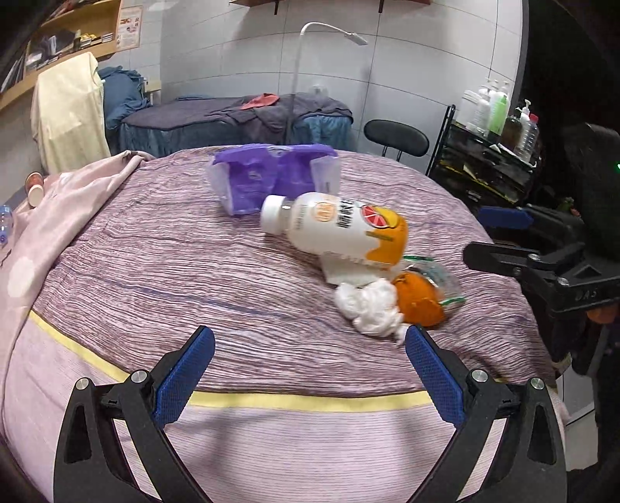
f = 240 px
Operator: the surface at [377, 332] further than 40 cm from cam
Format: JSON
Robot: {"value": false}
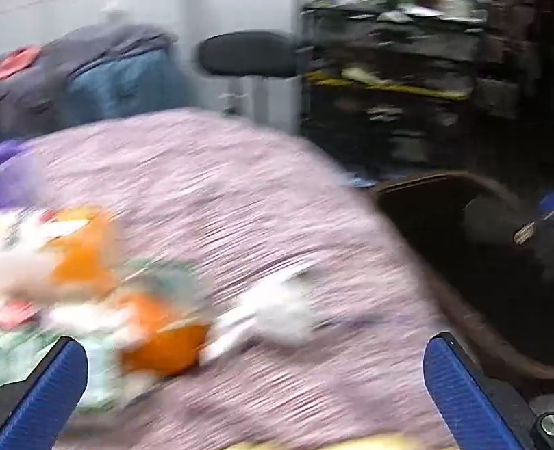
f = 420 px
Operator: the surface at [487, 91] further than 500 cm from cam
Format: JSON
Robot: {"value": false}
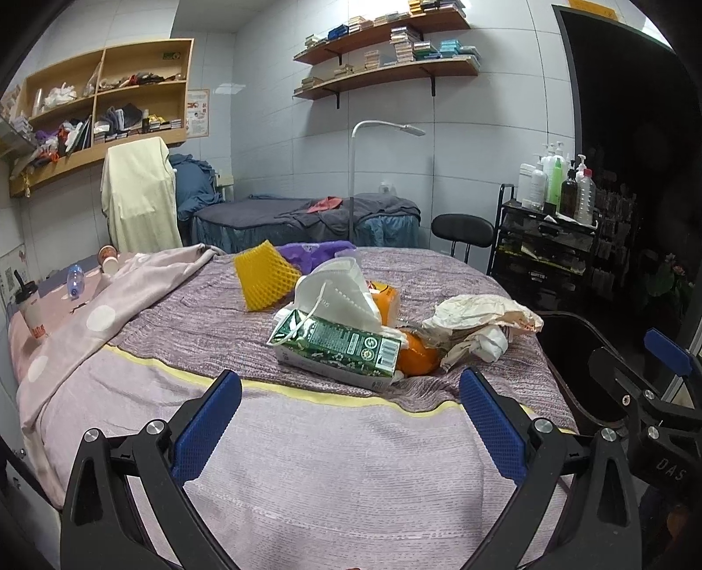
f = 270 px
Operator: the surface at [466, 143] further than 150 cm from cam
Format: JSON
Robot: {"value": false}
